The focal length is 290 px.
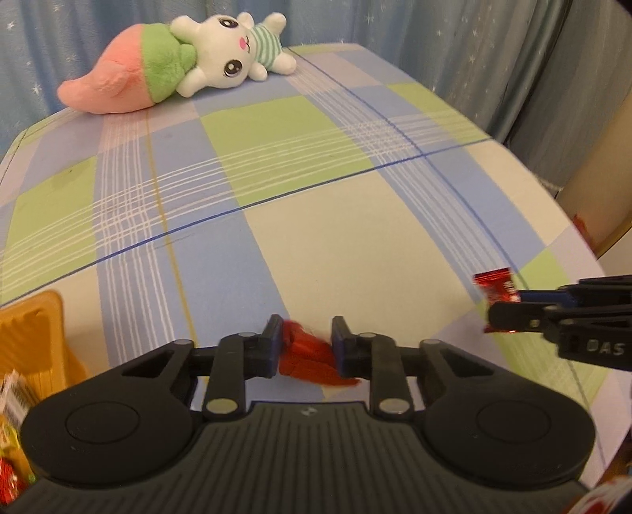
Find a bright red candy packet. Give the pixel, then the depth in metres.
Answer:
(306,354), 0.137 metres

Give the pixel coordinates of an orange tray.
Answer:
[37,336]

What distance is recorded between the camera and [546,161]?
87.2cm

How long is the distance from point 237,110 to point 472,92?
3.546 feet

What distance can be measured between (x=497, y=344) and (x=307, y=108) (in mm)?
350

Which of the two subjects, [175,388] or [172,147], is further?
[172,147]

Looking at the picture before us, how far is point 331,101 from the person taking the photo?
374mm

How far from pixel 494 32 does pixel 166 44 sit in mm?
1109

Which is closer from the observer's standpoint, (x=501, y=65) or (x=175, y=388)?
(x=175, y=388)

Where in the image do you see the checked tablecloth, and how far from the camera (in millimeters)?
[276,166], 293 millimeters

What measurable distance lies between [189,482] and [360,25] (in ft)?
2.925

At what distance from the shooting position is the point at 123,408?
5.2 cm

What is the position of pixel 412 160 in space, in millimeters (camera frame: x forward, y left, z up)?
(314, -120, 103)

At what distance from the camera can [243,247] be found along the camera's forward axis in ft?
0.782

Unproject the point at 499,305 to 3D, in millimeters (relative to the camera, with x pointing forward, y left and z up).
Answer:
(165, -129, -37)

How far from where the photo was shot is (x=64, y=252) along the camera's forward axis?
0.720 feet

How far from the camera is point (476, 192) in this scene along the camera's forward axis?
0.969 ft

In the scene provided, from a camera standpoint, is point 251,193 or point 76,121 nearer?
point 251,193

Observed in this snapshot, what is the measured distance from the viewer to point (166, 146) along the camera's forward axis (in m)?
0.305

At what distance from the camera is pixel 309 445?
49 millimetres
